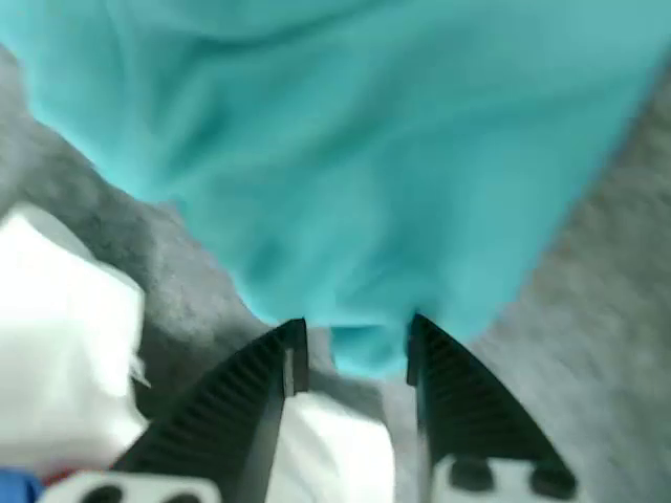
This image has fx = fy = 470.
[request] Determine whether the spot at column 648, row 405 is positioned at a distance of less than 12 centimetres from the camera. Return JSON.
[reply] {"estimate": false}
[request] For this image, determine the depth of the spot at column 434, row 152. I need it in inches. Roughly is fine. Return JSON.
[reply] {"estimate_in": 5}
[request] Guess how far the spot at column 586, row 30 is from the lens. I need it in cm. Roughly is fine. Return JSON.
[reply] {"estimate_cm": 12}
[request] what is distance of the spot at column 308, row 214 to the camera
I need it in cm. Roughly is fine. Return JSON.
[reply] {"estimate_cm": 13}
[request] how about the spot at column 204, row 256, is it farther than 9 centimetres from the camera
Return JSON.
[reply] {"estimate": true}
